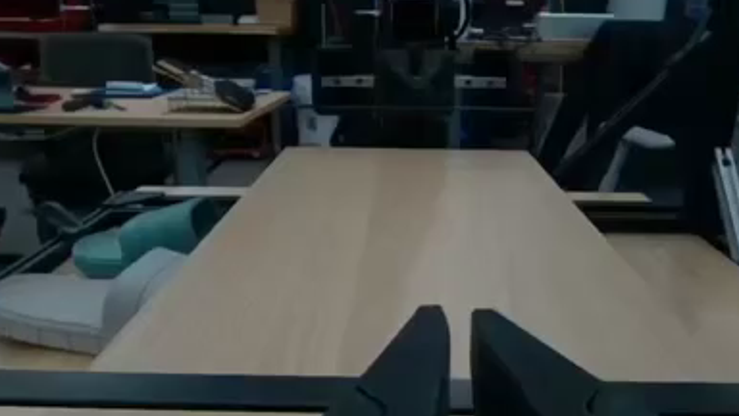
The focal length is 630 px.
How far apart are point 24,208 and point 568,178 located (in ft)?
9.421

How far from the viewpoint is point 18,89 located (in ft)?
7.438

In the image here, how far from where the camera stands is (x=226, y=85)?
2.200 meters

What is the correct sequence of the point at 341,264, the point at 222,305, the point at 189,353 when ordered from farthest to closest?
the point at 341,264
the point at 222,305
the point at 189,353

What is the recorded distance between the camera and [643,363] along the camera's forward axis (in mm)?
186

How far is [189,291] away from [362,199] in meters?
0.137

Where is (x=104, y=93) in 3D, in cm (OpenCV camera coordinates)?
(-102.1, -44.1, 248.4)

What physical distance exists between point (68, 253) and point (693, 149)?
72.8 centimetres

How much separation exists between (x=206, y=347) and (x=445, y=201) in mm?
185

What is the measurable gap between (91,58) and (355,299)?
2941 mm

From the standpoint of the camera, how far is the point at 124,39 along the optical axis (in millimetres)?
2798

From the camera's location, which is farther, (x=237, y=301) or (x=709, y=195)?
(x=709, y=195)

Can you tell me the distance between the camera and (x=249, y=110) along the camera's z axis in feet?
6.928

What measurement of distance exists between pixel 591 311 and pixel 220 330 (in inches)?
5.17

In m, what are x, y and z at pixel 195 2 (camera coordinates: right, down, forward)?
(-1.290, -1.523, 4.776)

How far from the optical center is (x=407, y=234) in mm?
303

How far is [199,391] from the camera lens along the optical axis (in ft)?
0.481

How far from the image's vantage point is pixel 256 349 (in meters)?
0.199

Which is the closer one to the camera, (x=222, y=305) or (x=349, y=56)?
(x=222, y=305)

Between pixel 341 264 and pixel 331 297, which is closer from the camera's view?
pixel 331 297

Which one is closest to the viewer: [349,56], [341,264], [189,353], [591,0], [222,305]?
[189,353]

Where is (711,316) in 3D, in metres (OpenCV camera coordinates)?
(0.312, 0.099, 0.547)

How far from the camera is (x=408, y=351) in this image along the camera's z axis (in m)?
0.085
